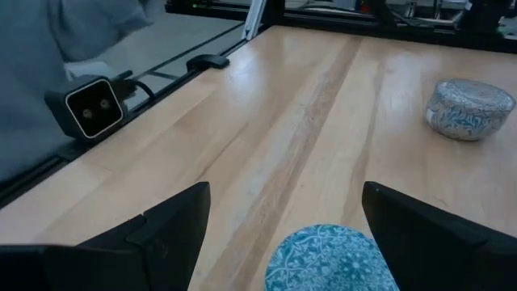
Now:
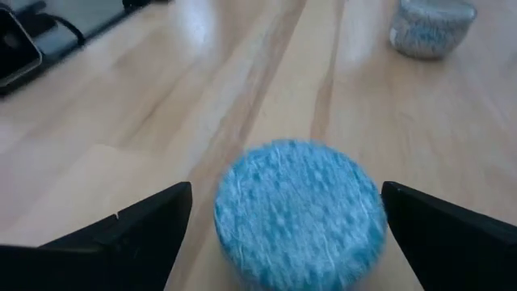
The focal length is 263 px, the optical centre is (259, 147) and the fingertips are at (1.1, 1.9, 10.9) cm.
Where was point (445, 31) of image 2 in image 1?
[482, 118]
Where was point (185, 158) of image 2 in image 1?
[230, 220]
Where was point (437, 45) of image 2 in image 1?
[474, 130]
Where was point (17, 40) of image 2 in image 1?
[108, 103]
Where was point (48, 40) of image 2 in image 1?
[129, 100]
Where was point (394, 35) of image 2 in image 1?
[431, 116]
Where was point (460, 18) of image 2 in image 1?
[496, 108]
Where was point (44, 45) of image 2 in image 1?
[125, 105]
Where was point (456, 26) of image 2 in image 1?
[493, 114]
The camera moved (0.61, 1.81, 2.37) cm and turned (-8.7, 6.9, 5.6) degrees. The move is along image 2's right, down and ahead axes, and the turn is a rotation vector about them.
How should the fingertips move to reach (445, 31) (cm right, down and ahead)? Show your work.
Same point in image 1: (482, 118)
Lens distortion: small
Corrected for the turn = (482, 118) rotated by (8.7, -6.9, -5.6) degrees = (433, 62)
Parallax in y = 62 - 31 = 31 px
Pixels from centre = 62 - 147 = -85 px
Depth = (focal length * move down - pixels from centre * move ahead) / parallax = (263 * 1.81 - (-85) * 2.37) / 31 = (476.03 - (-201.45)) / 31 = 677.48 / 31 = 21.9 cm
Right of the camera ≈ 15.7 cm
Down from the camera ≈ -9.7 cm
From the fingertips = (right, down, depth) - fingertips = (15.7, -9.7, 21.9) - (1.1, 1.9, 10.9) = (14.6, -11.6, 11.0) cm
Between the fingers? no
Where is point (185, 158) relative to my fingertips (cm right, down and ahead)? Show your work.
Same point in image 1: (230, 220)
Lens distortion: small
Corrected for the turn = (230, 220) rotated by (8.7, -6.9, -5.6) degrees = (204, 183)
Parallax in y = 183 - 158 = 25 px
Pixels from centre = 183 - 147 = 36 px
Depth = (focal length * move down - pixels from centre * move ahead) / parallax = (263 * 1.81 - 36 * 2.37) / 25 = (476.03 - 85.32) / 25 = 390.71 / 25 = 15.6 cm
Right of the camera = (x - centre x) * depth / focal length = (185 - 259) * 15.6 / 263 = -4.4 cm
Down from the camera = (y - centre y) * depth / focal length = (158 - 147) * 15.6 / 263 = 0.7 cm
From the fingertips = (right, down, depth) - fingertips = (-4.4, 0.7, 15.6) - (1.1, 1.9, 10.9) = (-5.5, -1.2, 4.7) cm
Between the fingers? no
